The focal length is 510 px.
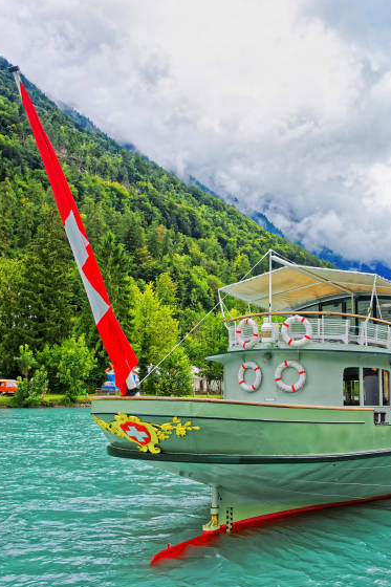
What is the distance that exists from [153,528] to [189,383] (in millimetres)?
43678

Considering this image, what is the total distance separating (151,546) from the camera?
8.79 metres

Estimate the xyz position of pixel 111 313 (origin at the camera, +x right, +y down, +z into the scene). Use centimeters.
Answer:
(-129, 32, 793)

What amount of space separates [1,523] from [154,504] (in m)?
3.32

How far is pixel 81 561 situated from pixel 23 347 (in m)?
44.8

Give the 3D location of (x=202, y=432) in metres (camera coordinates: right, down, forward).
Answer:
(0.12, 2.34, 8.65)

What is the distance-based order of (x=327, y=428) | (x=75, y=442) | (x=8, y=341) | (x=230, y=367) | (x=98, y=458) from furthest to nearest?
(x=8, y=341), (x=75, y=442), (x=98, y=458), (x=230, y=367), (x=327, y=428)

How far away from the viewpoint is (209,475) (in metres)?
9.09

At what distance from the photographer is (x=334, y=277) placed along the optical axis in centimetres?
1238

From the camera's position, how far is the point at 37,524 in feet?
33.4

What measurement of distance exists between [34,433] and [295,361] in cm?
1908

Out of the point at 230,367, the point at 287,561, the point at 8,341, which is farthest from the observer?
the point at 8,341

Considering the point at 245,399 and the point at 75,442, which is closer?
the point at 245,399

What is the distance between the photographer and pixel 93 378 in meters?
56.2

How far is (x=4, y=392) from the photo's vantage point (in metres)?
47.0

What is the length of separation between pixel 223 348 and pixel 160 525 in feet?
156

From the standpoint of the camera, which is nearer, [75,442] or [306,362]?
[306,362]

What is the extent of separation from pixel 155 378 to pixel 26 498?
40.0 metres

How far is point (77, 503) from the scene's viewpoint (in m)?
11.9

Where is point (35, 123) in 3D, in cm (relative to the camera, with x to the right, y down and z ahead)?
(-261, -277, 841)

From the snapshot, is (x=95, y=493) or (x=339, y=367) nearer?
(x=339, y=367)

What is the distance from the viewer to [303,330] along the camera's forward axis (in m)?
10.7

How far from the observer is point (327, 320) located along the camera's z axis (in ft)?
36.7
